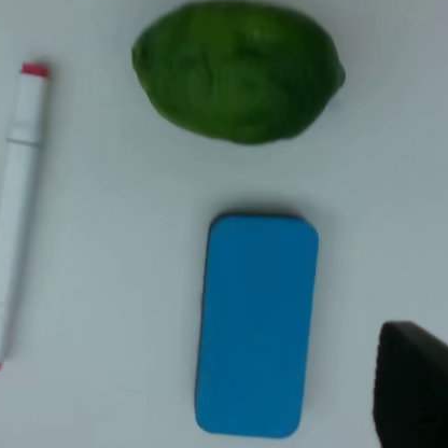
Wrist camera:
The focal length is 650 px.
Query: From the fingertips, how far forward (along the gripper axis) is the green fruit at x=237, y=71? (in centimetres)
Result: Around 15.0 cm
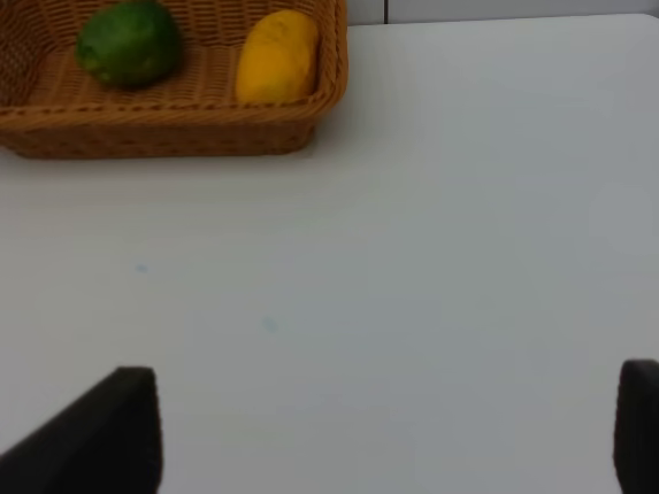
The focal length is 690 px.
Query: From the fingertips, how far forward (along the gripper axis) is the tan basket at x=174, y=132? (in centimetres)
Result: Around 38.9 cm
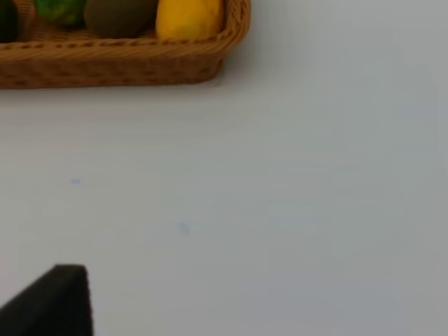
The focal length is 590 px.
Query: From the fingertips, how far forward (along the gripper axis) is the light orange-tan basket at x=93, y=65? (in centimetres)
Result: Around 38.7 cm
